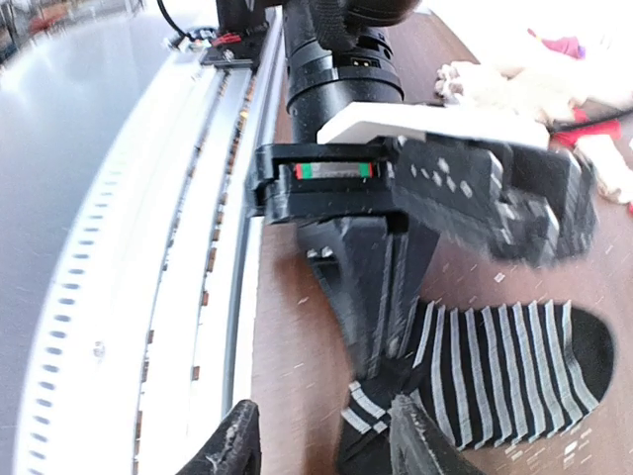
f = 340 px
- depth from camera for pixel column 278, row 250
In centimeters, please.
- The camera is 20.2 centimeters from pixel column 278, row 250.
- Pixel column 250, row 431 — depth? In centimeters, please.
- Somewhere near 8.1 centimeters.
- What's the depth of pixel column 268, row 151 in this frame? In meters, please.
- About 0.115 meters.
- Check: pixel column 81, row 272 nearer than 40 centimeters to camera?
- yes
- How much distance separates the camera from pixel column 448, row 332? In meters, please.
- Pixel column 448, row 332 sits about 0.172 meters away.
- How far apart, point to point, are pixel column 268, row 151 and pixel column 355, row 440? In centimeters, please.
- Somewhere around 12.3 centimeters.
